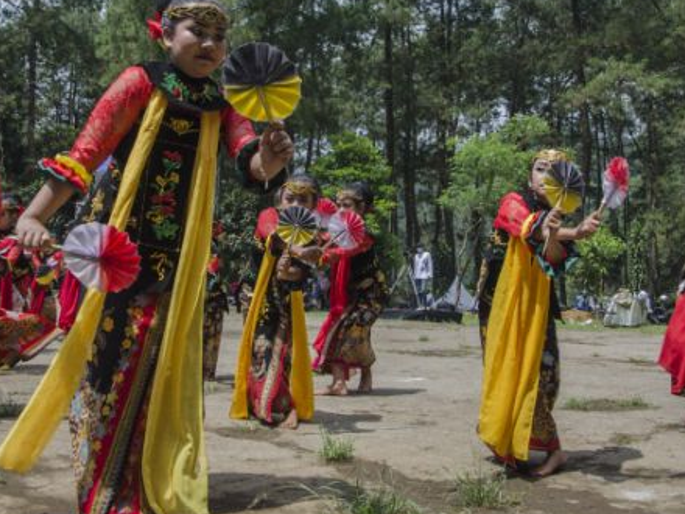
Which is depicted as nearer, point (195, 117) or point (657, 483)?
point (195, 117)

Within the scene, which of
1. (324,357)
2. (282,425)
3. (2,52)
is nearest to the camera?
(282,425)

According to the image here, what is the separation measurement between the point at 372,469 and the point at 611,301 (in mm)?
19535

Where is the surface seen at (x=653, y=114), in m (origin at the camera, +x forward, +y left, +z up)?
(30.23, -11.01, 5.07)

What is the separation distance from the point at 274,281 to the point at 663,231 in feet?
89.9

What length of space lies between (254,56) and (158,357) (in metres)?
1.26

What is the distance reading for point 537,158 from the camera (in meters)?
4.61

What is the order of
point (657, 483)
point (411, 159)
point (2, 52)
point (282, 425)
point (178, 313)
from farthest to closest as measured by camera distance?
point (411, 159) > point (2, 52) > point (282, 425) > point (657, 483) > point (178, 313)

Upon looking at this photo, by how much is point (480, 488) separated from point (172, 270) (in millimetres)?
1606

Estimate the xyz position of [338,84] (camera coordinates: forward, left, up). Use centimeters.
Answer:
(3491, 17, 716)

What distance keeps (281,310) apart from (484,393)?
5.82 feet

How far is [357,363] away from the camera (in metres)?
7.62

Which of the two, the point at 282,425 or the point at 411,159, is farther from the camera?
the point at 411,159

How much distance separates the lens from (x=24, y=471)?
309cm

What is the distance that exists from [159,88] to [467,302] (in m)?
21.5

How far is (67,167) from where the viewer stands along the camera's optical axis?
10.3ft

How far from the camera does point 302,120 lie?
26.8 meters

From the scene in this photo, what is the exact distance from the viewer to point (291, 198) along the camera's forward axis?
20.4 feet

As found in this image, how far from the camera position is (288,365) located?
18.7ft

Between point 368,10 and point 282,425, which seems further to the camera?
point 368,10

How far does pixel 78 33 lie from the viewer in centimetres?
2992

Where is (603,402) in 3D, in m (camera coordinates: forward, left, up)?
(6.96, -2.09, -1.17)

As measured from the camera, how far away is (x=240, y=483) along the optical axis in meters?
3.97
